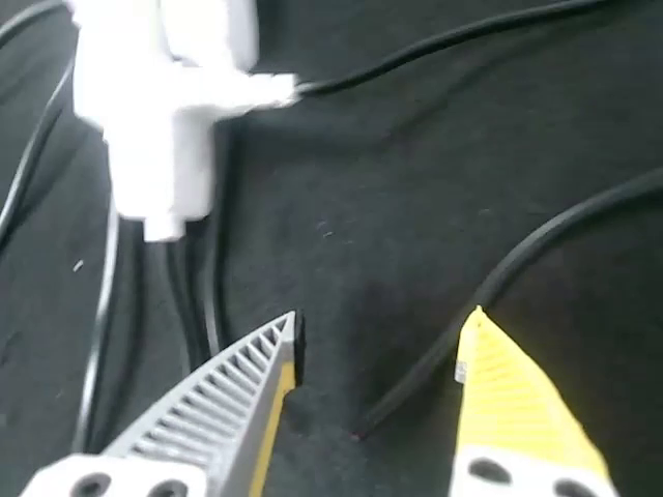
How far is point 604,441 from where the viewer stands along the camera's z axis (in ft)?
0.41

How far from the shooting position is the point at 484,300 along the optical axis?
140 mm

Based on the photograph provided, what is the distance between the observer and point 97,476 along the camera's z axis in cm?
7.1

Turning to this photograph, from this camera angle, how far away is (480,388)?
9.6cm

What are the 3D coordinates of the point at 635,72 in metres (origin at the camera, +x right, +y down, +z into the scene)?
(0.096, -0.051, 0.143)

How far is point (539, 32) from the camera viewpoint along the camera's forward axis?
0.501 feet

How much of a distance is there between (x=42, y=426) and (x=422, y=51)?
0.608ft

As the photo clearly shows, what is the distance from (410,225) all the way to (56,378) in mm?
136

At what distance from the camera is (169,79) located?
14.4 centimetres

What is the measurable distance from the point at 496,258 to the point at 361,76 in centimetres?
7.6

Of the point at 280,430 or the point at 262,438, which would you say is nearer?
the point at 262,438

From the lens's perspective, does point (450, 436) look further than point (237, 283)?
No

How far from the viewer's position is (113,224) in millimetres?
167

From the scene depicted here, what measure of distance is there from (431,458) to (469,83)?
0.383 feet

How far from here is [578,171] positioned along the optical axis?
0.14 meters

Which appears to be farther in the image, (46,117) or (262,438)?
(46,117)

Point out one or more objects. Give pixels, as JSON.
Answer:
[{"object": "black cable", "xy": [487, 291]}]

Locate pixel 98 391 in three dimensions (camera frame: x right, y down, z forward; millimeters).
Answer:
(-77, 52, 164)
